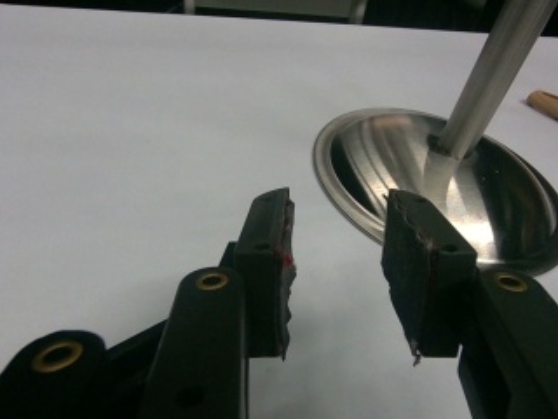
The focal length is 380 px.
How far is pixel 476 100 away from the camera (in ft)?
0.588

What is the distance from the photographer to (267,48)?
12.81 inches

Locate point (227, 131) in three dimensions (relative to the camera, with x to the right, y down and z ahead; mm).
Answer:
(-30, -45, 223)

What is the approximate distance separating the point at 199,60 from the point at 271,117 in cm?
9.1

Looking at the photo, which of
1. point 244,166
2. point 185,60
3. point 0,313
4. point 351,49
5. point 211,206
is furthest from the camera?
point 351,49

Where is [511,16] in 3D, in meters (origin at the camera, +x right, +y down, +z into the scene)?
(0.100, -0.083, 0.155)

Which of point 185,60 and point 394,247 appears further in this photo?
point 185,60

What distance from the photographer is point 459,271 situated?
7.1cm

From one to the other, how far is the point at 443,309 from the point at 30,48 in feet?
1.008

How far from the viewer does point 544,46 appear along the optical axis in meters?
0.461

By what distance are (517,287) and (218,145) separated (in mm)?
173

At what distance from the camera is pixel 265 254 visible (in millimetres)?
74

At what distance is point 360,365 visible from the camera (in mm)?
129

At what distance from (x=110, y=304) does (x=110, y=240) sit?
3.1 centimetres

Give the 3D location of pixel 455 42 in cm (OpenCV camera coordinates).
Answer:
(20.0, -18.9, 41.4)

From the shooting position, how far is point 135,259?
0.151 meters

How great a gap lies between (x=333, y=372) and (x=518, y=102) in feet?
1.009

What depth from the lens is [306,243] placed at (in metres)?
0.167

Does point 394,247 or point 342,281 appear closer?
point 394,247

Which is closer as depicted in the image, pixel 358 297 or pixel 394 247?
pixel 394 247

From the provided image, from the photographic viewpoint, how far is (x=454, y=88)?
32.0 centimetres

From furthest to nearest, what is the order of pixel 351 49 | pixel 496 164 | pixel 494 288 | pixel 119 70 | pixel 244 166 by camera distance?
pixel 351 49 → pixel 119 70 → pixel 496 164 → pixel 244 166 → pixel 494 288

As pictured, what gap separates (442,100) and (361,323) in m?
0.227
